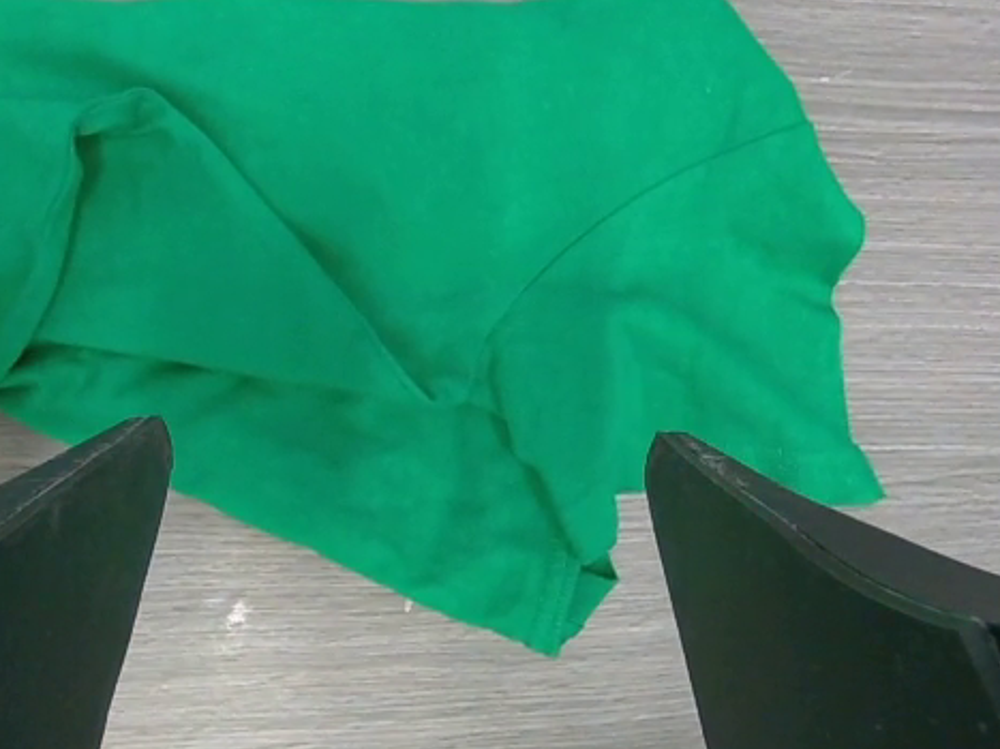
How far to go forward till I'm level with the green cloth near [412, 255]? [cm] Round it. Reply in plain English.
Answer: Close to 14 centimetres.
